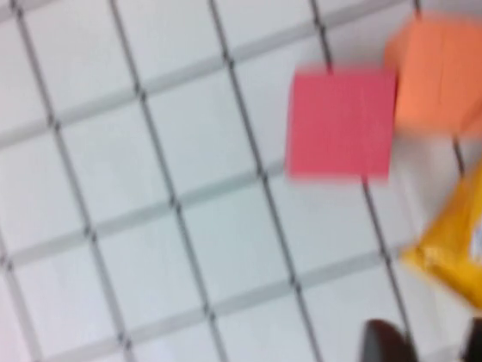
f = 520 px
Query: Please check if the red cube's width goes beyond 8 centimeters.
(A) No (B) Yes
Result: (A)
